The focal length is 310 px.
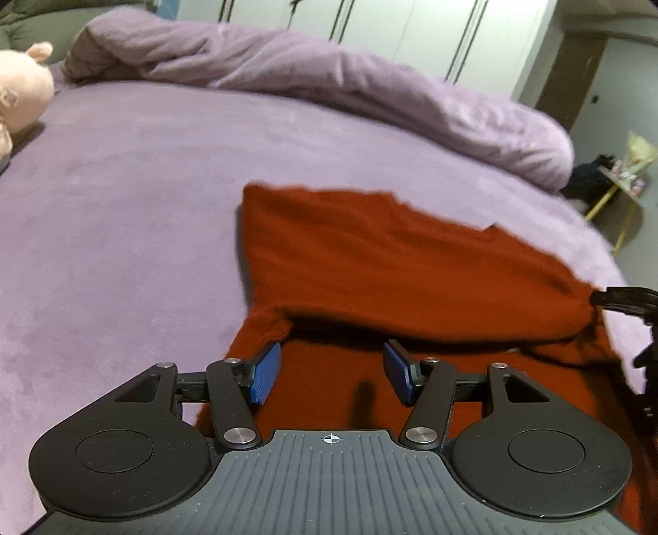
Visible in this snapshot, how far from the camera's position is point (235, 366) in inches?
3.89

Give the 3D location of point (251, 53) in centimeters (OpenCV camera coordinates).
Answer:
(-19.8, -54.7, 61.0)

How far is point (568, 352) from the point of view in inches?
9.01

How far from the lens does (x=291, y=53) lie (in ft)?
1.978

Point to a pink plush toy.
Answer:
(21,91)

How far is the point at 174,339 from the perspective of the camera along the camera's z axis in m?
0.169

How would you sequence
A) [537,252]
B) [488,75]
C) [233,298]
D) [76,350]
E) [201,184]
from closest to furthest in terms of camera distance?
[76,350] → [233,298] → [201,184] → [537,252] → [488,75]

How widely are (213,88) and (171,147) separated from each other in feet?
1.345

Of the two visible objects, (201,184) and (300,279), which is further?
(201,184)

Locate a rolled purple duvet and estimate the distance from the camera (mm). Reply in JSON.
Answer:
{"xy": [329, 70], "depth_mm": 612}

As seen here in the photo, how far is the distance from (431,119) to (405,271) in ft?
1.871

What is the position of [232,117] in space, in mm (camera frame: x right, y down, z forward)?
(-174, -272, 476)

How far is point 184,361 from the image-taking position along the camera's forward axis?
16.0 cm

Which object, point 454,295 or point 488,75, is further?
point 488,75

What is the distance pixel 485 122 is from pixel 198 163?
2.410ft

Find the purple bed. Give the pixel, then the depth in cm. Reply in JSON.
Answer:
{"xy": [123, 206], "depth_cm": 24.1}

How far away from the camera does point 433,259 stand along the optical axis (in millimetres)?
274

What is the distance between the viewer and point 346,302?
0.196 metres

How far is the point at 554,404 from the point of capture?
0.062 m

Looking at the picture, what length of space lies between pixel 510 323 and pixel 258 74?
724 millimetres

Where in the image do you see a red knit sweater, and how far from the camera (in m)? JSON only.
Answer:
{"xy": [391, 264], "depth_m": 0.250}
